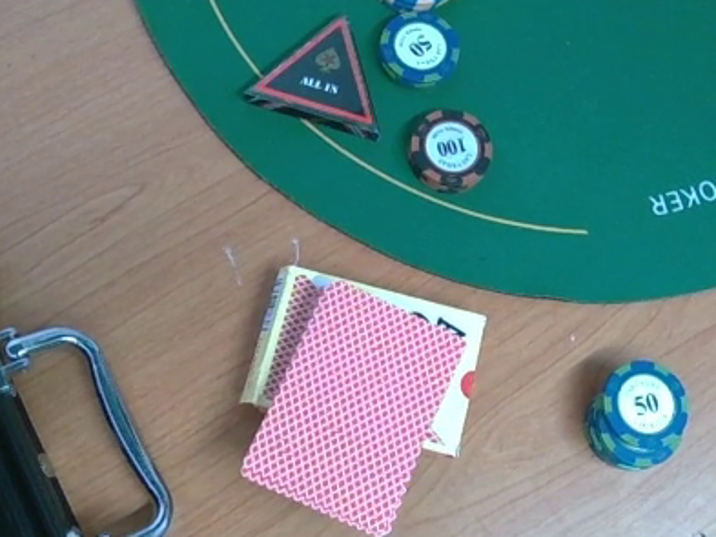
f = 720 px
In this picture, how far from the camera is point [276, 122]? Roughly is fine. 36 cm
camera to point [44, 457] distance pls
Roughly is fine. 29 cm
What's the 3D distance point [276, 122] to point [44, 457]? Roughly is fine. 19 cm
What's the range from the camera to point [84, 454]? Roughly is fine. 30 cm
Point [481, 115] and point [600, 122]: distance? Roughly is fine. 6 cm
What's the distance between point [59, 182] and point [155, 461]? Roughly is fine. 14 cm
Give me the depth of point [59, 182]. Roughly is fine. 34 cm
